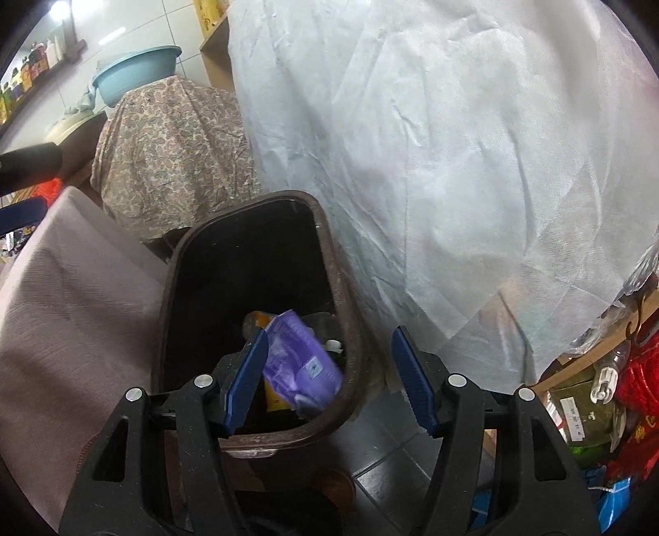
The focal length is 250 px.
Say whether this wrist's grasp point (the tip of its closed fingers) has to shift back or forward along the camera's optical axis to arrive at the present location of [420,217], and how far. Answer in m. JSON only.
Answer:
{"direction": "forward", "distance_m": 0.039}

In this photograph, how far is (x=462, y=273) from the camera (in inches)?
6.04

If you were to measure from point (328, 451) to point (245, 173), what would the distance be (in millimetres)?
902

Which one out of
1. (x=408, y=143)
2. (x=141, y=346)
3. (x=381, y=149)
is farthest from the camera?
(x=141, y=346)

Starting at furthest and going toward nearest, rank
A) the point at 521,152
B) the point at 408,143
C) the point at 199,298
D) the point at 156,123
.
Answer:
the point at 156,123 > the point at 199,298 > the point at 408,143 > the point at 521,152

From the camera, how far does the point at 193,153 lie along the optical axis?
65.7 centimetres

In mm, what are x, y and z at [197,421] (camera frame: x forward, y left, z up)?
(54, 37, -43)

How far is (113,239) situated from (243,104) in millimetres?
385

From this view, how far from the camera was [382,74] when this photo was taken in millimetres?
144

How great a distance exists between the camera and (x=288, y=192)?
328 millimetres

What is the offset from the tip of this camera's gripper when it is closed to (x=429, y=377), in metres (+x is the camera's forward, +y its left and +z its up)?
(-0.052, -0.033, -0.002)

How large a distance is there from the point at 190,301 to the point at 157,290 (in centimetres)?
6.6

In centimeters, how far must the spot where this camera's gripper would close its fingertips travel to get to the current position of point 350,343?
6.6

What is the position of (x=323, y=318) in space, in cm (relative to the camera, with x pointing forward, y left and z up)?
(53.4, 1.4, -11.1)

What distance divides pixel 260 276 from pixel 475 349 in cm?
34.9

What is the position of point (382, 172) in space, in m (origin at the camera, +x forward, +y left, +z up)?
(0.185, -0.040, 0.073)

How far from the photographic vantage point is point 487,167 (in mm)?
111

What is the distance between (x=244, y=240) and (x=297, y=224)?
0.290 ft

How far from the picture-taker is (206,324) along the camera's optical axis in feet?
1.075

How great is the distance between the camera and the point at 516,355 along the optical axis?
16.0 centimetres

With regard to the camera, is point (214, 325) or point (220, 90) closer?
point (214, 325)

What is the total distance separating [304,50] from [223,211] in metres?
0.243

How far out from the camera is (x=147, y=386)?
0.675 ft

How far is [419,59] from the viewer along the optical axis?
4.52 inches

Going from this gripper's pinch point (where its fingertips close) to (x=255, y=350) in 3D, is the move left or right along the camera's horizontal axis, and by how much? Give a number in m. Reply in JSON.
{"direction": "left", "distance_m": 0.032}

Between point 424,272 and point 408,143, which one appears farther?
point 424,272
